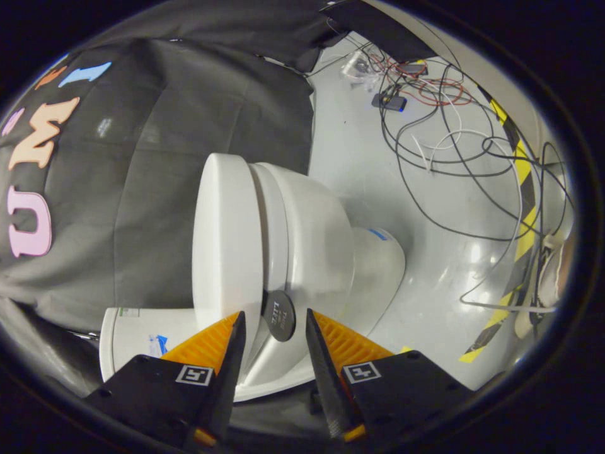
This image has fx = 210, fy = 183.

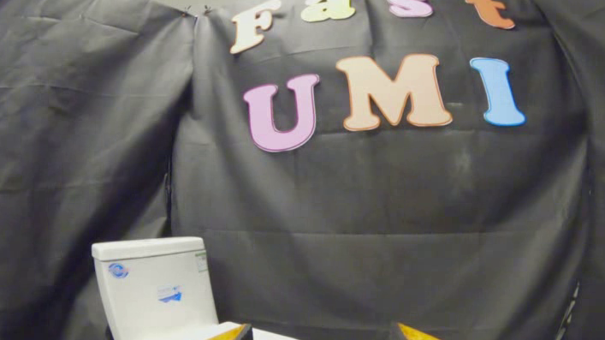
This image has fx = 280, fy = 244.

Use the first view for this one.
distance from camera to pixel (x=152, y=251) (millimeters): 544
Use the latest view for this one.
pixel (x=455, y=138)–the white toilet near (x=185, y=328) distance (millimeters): 1064
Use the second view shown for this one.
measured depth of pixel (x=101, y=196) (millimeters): 757
